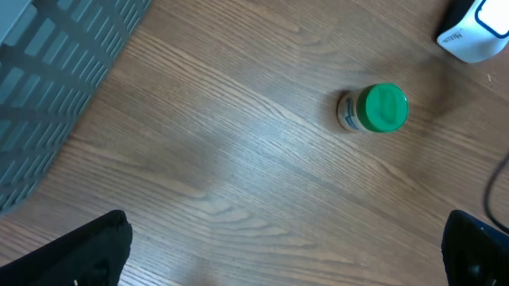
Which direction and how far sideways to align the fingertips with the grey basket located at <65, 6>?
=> Left 13.6 cm.
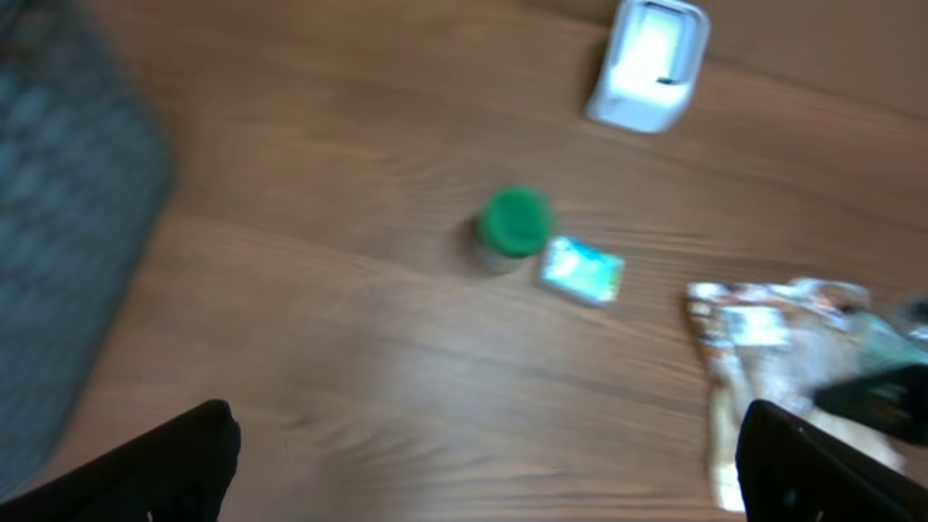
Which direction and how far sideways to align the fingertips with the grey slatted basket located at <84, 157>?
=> Left 25.8 cm.
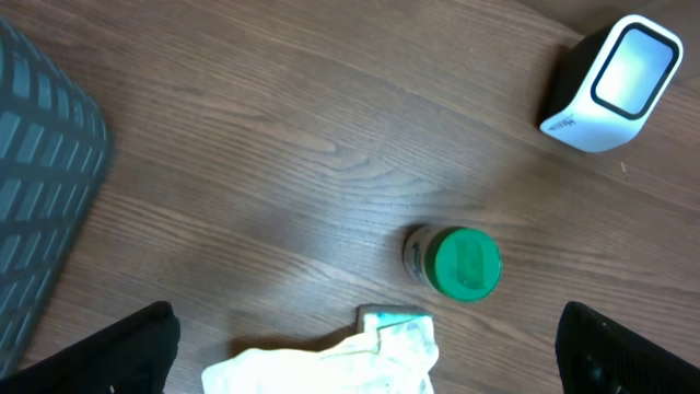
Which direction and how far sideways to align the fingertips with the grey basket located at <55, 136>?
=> Left 18.7 cm.
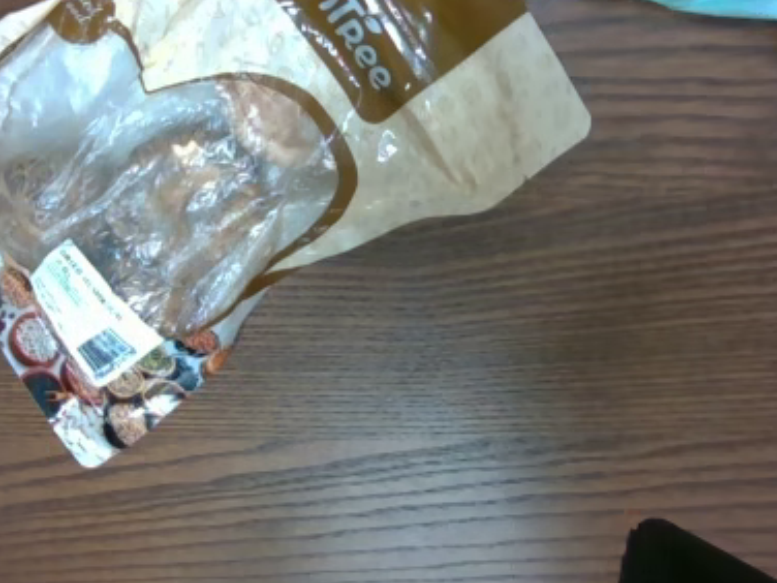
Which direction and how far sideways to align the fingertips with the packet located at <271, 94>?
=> Left 1.1 cm.
